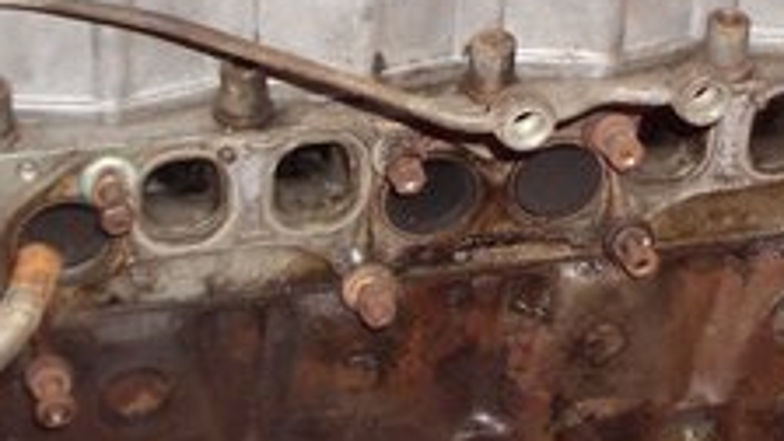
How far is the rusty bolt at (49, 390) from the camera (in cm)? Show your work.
Edges: (42, 352), (59, 428)
Actual span: about 2.9 cm
Apparent span = sqrt((59 - 42)^2 + (428 - 352)^2) = 78 px
Focal length: about 2260 px
Distance = focal length * actual span / apparent span = 2260 * 2.9 / 78 = 84.0 cm
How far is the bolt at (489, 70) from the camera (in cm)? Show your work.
Edges: (489, 28), (489, 103)
Actual span: about 2.8 cm
Apparent span = 103 - 28 = 75 px
Distance = focal length * actual span / apparent span = 2260 * 2.8 / 75 = 84.4 cm
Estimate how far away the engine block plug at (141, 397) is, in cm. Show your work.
Edges: (102, 393), (170, 393)
Actual span: about 2.7 cm
Apparent span = 170 - 102 = 68 px
Distance = focal length * actual span / apparent span = 2260 * 2.7 / 68 = 89.7 cm
